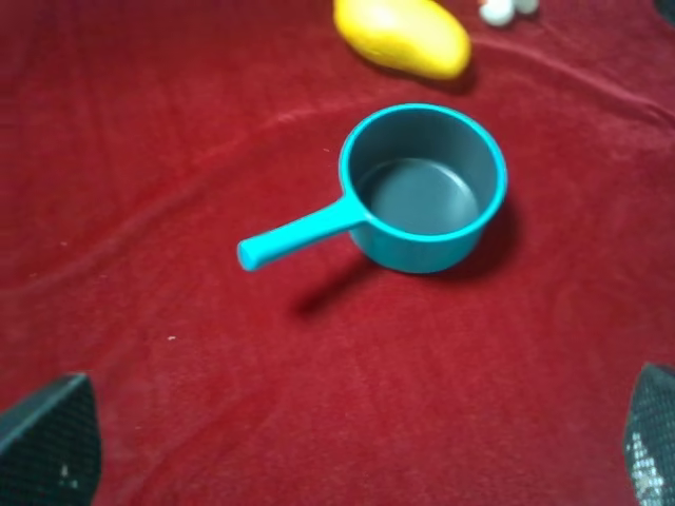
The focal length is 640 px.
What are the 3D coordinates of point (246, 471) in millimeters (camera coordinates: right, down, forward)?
(-58, 141, 410)

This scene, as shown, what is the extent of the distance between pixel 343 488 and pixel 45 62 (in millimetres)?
422

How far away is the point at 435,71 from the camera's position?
53.4 centimetres

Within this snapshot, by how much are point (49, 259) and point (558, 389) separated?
14.58 inches

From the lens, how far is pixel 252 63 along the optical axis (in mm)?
555

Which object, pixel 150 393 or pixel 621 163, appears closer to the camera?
pixel 150 393

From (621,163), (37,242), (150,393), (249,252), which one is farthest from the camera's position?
(621,163)

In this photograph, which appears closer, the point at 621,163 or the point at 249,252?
the point at 249,252

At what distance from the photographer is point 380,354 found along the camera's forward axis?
0.447m

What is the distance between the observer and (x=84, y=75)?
54.3 cm

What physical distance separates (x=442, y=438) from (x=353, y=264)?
0.449 ft

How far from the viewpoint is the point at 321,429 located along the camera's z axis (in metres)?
0.423

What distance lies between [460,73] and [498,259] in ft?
0.541

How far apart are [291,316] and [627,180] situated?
0.953 feet

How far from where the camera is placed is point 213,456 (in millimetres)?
413

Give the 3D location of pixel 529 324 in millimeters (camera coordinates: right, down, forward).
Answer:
(138, 53, 461)

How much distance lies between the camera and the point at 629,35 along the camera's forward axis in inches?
23.10

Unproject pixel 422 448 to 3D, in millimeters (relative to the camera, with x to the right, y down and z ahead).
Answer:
(55, 130, 421)

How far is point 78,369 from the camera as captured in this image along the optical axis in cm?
43.4

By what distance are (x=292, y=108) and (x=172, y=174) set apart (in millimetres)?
114

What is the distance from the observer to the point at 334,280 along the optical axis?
0.470 meters

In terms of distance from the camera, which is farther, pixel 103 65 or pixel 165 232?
pixel 103 65

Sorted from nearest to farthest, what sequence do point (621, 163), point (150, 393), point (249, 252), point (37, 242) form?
point (249, 252) < point (150, 393) < point (37, 242) < point (621, 163)
